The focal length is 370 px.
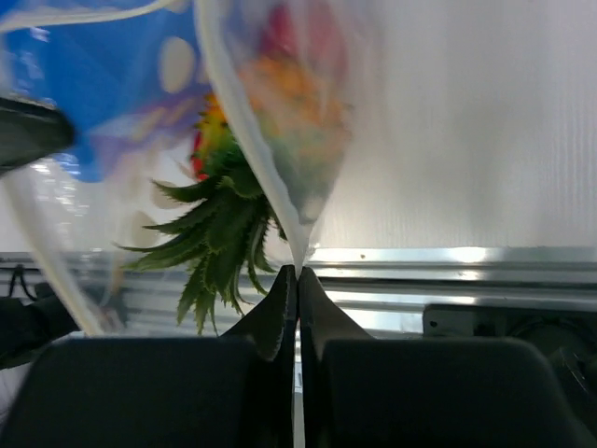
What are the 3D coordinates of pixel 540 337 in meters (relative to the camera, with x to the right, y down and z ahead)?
(0.187, 0.086, 0.284)

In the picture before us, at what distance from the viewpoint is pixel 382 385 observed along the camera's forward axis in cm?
3.2

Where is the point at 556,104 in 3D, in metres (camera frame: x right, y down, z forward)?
(0.189, -0.092, 0.269)

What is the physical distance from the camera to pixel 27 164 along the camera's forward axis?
0.479 feet

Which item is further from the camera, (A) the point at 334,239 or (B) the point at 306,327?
(A) the point at 334,239

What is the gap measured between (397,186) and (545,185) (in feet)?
0.373

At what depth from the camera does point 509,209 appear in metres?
0.296

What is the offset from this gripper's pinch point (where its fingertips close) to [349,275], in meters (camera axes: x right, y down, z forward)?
(0.049, 0.028, 0.217)

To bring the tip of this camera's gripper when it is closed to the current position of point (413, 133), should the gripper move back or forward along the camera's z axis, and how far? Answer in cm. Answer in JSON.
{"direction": "forward", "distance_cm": 16.4}

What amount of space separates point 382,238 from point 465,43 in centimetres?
17.4

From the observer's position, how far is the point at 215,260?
0.178 meters

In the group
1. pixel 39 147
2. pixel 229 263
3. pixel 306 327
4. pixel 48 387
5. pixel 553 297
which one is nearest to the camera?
pixel 48 387

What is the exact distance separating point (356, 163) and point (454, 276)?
0.442ft

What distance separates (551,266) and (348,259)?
171mm

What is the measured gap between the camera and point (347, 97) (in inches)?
12.97

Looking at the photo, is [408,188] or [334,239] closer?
[408,188]

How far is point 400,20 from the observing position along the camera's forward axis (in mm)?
298

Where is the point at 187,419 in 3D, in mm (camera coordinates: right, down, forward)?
(-10, 16, 30)

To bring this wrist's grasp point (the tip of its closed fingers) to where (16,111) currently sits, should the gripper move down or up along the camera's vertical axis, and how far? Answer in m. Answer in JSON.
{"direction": "up", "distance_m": 0.062}

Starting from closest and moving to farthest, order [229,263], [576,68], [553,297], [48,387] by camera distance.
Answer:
1. [48,387]
2. [229,263]
3. [576,68]
4. [553,297]

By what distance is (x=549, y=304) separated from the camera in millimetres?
299

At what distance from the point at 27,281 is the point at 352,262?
56.1 cm

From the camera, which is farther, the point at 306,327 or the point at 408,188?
the point at 408,188

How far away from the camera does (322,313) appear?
9.6 cm

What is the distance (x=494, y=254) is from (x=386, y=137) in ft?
0.447

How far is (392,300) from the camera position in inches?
13.93

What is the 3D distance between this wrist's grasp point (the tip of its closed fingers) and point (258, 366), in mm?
107
